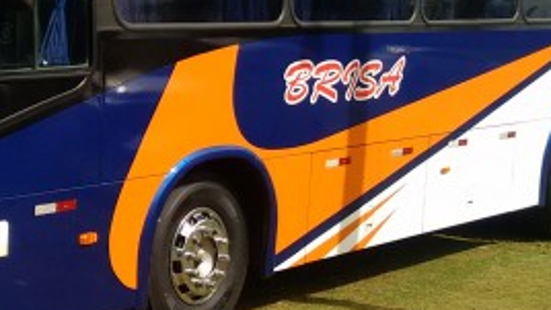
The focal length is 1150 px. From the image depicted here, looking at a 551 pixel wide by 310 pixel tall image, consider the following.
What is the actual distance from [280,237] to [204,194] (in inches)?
30.7

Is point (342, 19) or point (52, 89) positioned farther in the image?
point (342, 19)

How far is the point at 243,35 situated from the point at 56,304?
2135mm

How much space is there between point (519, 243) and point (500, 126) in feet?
4.66

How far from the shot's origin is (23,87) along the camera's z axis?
18.6 ft

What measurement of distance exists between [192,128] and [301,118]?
109 centimetres

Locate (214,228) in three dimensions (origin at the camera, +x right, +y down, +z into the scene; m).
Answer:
(-0.37, 0.45, 7.11)

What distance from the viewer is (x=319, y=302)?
27.0ft

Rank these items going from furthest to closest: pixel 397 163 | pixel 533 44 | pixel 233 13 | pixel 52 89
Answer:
pixel 533 44, pixel 397 163, pixel 233 13, pixel 52 89

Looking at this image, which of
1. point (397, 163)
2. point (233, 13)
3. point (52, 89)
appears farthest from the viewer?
point (397, 163)

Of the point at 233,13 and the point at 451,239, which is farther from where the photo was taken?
the point at 451,239

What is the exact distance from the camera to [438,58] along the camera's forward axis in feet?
29.5

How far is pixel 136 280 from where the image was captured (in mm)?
6491

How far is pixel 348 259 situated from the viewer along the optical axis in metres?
9.86

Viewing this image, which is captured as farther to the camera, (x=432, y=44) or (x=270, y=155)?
(x=432, y=44)

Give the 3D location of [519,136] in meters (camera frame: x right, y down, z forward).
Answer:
(2.05, -0.17, 10.15)

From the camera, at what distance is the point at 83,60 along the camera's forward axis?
6049mm

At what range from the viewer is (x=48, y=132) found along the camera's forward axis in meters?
5.83

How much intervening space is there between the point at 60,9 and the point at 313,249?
111 inches

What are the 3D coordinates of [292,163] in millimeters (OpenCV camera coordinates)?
(110, 52, 7600)

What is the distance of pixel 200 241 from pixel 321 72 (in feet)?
4.96

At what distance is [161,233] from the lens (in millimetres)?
6672

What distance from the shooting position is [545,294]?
867cm
